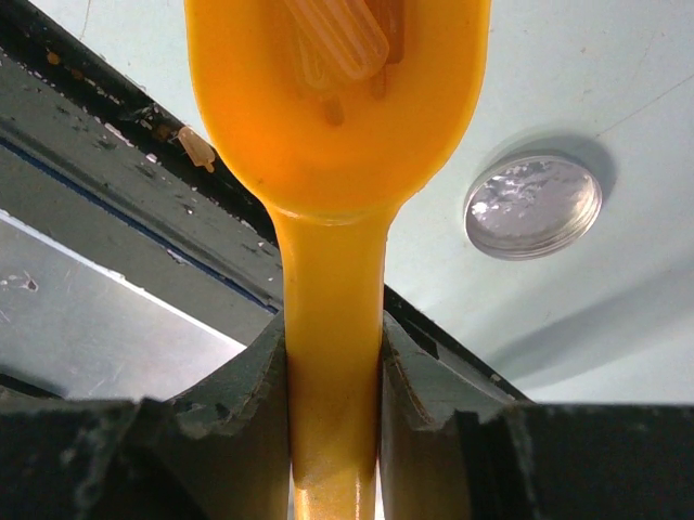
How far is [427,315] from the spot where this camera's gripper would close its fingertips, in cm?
26.9

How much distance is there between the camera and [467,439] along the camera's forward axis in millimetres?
42

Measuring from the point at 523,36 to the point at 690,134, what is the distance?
0.126m

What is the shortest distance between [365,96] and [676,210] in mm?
311

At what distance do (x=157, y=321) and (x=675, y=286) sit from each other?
43.3cm

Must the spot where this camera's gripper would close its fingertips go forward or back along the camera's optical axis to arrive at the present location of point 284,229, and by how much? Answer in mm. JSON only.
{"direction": "back", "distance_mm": 47}

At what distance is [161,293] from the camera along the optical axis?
0.382m

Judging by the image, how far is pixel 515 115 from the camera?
270 millimetres

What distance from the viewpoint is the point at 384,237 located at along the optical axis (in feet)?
0.343

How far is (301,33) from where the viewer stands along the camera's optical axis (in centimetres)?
9.6

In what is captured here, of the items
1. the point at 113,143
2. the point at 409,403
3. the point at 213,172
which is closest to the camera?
the point at 409,403

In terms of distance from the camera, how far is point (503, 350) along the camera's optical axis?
0.443m

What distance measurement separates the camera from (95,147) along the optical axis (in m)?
0.287

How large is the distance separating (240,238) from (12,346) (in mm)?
286

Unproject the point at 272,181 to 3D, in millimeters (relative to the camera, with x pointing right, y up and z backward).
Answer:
(-16, 16, -97)

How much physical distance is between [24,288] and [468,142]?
37.0 cm

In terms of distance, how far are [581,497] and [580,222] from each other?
0.325 metres

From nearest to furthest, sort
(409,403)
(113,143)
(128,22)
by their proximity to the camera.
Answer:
(409,403) → (128,22) → (113,143)

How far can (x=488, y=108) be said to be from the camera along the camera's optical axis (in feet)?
0.877

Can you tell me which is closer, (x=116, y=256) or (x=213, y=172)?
(x=213, y=172)

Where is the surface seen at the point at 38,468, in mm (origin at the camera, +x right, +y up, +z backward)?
(-21, -14, -31)

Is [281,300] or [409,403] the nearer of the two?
[409,403]

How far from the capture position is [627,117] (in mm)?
270

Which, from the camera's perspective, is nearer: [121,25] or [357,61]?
[357,61]

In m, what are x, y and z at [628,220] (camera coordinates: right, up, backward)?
(0.195, 0.027, -0.326)

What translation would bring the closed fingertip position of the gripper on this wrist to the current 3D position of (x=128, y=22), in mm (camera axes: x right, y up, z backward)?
(-108, 140, -85)

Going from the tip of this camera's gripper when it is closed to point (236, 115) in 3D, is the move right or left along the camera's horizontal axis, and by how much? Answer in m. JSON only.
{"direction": "left", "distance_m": 0.018}
